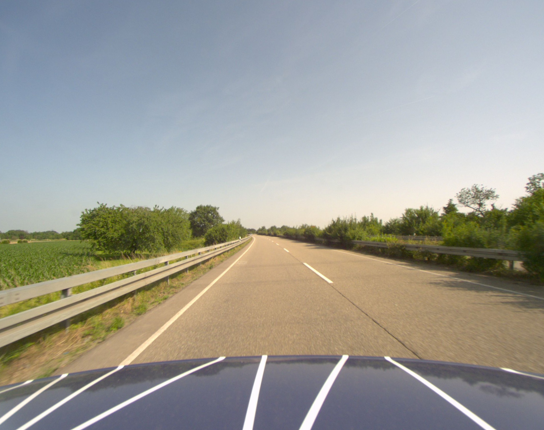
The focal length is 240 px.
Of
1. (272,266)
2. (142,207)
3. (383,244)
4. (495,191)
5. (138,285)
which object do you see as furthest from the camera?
(495,191)

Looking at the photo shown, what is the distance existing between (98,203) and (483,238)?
140ft

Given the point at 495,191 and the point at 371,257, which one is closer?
the point at 371,257

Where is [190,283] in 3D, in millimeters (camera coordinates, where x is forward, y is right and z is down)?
(8395, -2975, 2499)

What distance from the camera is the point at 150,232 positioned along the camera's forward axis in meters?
33.2

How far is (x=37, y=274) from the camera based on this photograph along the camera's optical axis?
1739 cm

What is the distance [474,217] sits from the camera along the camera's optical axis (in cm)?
4299

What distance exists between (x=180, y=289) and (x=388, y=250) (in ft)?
37.8

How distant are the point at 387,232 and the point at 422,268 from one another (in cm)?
3878

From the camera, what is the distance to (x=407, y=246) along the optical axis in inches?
479

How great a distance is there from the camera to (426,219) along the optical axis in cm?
3620

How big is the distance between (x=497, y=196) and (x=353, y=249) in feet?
120

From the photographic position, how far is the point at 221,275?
9.78m

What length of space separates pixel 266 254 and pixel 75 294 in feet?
48.7

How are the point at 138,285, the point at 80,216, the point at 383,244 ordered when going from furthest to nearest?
the point at 80,216, the point at 383,244, the point at 138,285

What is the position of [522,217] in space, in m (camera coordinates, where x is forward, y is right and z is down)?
(21.18, 21.34, 0.28)

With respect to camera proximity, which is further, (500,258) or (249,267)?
(249,267)

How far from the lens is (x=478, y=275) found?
26.8 ft

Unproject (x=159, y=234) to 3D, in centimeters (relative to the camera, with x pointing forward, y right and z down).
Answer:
(3230, -1556, 276)

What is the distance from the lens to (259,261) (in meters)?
14.0

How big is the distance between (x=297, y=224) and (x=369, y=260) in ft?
146

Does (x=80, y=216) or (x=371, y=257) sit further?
(x=80, y=216)

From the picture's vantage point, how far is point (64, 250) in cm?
4269
